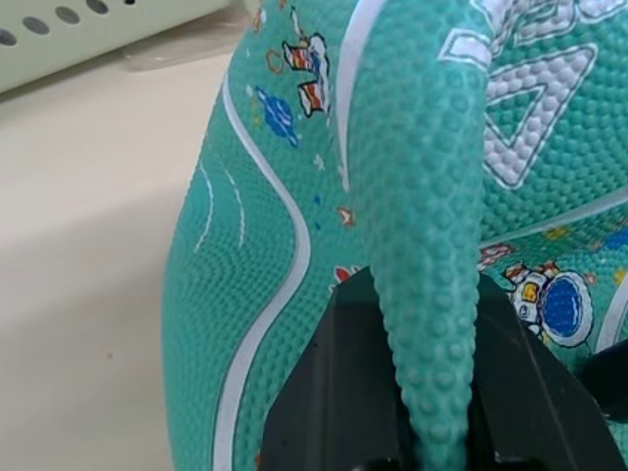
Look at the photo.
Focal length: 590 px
Query: What is the true 3D distance from the point at <379, 379> to the point at <389, 204>?
Result: 1.9 cm
Query: What's the range from the camera to the point at <58, 98>?
Result: 33.4 cm
Query: Depth estimate for the point at <508, 208>, please.
Result: 10.0 cm
Query: Give me the depth of the point at <521, 12>.
Result: 7.8 cm
Query: Compute the depth of the point at <409, 375> in camera coordinates.
Result: 6.1 cm
Query: nearer the camera? the point at <379, 379> or the point at <331, 245>
Result: The point at <379, 379>
Query: Could you check if the point at <389, 204> is closer to the camera than 10 cm?
Result: Yep
